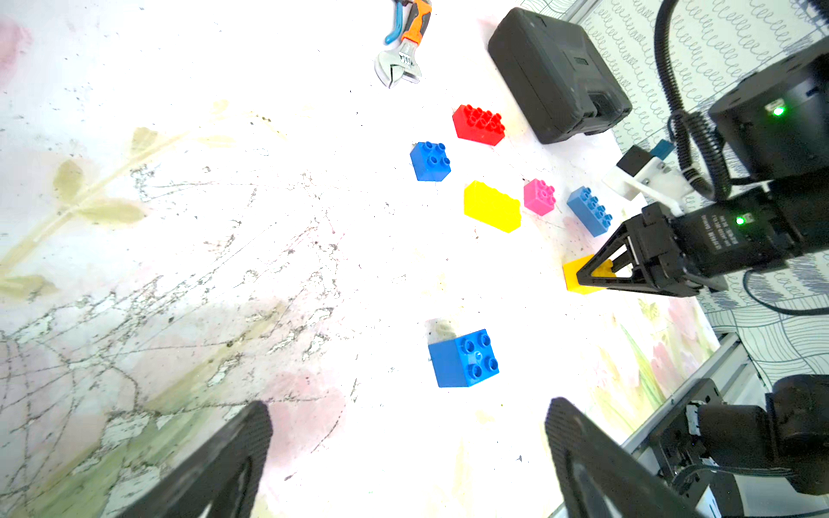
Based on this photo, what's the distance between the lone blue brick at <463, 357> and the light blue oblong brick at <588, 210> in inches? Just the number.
12.7
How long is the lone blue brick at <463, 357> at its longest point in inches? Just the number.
1.9
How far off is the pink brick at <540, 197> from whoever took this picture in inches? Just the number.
14.1
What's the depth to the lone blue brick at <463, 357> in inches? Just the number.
8.1
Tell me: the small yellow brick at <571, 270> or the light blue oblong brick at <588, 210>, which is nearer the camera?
small yellow brick
